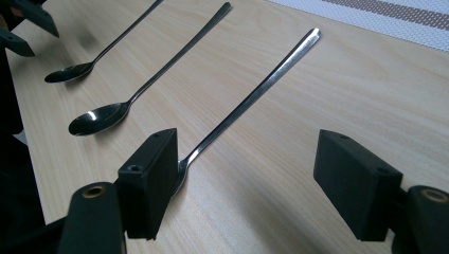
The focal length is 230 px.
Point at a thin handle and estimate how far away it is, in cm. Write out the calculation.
Pixel: (304, 44)
Edges: (187, 162), (318, 31)
Apparent size = sqrt((318 - 187)^2 + (162 - 31)^2) = 185 px
True size: about 13.2 cm
Distance = focal length * true size / apparent size = 230 * 13.2 / 185 = 16.4 cm
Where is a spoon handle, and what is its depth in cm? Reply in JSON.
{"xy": [221, 13], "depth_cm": 21.8}
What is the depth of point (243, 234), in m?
0.12
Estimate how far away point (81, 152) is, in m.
0.21
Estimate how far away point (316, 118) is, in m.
0.14
